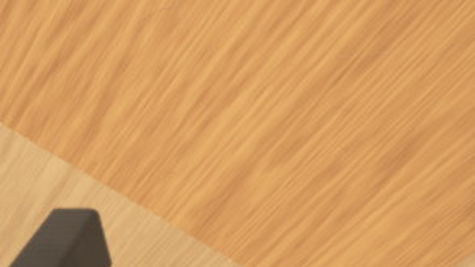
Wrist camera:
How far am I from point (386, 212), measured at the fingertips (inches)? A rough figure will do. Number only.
11
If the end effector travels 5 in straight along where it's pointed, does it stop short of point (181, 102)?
yes
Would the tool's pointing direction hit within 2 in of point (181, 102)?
no
